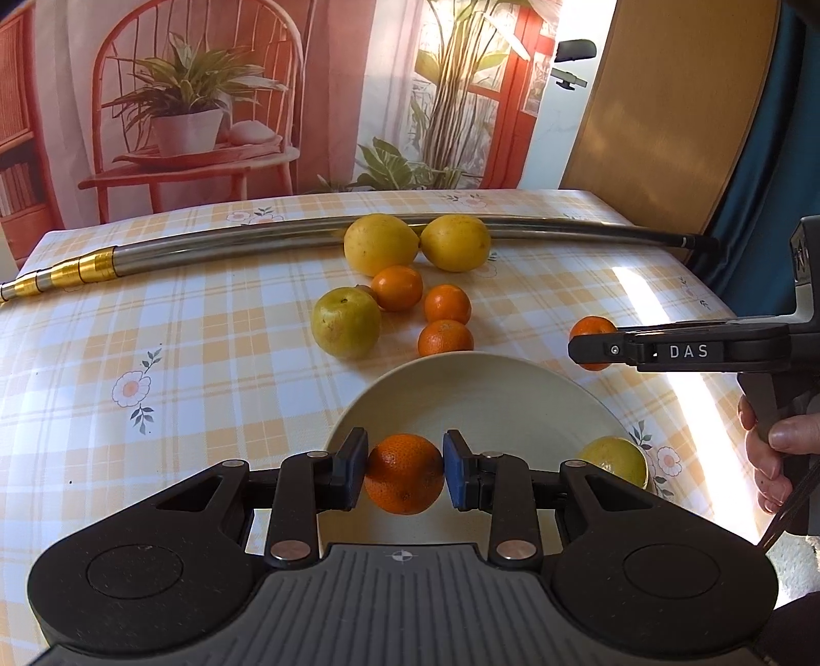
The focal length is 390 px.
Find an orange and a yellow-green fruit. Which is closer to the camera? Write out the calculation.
Orange: pixel (405, 468), depth ~ 13.2 cm
Yellow-green fruit: pixel (380, 241), depth ~ 29.3 cm
Depths: 13.2 < 29.3
Closer: orange
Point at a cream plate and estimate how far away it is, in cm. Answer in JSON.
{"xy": [508, 406], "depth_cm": 24.1}
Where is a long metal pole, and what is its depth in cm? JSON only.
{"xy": [103, 264], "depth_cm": 26.3}
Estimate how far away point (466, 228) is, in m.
0.315
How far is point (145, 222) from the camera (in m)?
0.358
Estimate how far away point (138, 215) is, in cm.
61.7
